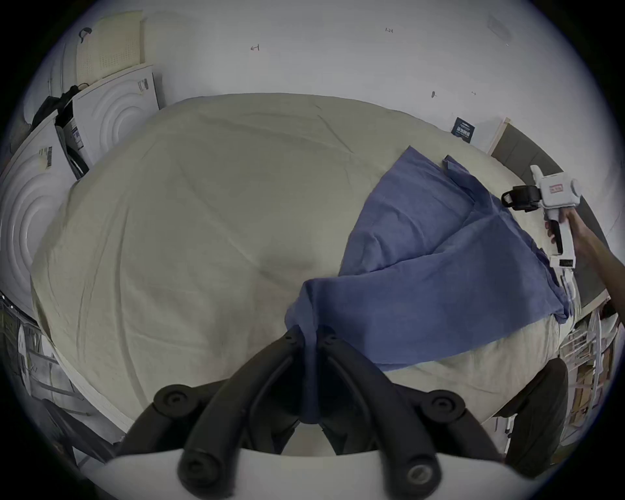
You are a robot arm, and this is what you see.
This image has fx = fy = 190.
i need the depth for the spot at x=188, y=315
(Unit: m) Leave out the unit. 0.123
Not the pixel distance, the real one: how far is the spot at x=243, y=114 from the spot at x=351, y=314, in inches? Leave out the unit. 20.5
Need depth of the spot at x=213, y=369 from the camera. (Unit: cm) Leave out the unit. 10.6
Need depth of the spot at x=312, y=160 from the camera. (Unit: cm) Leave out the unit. 25.2
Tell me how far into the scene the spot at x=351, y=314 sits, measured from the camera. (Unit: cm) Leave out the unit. 13.3
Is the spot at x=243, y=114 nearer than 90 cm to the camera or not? Yes.
